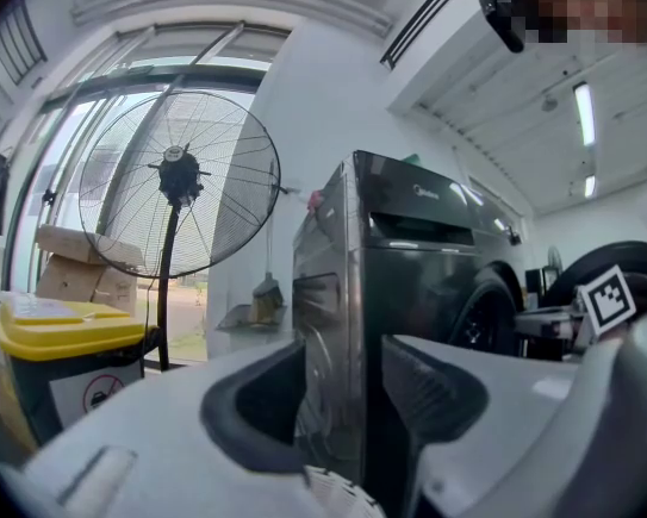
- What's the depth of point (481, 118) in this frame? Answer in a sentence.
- From the viewpoint of this photo, point (481, 118) is 136.3 centimetres away.
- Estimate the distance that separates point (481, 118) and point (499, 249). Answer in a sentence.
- The segment joining point (481, 118) and point (499, 249) has a length of 257.9 centimetres.
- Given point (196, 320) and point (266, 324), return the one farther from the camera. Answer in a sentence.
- Ranking point (196, 320) and point (266, 324) by depth, the farther comes out as point (196, 320).
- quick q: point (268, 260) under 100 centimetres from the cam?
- yes
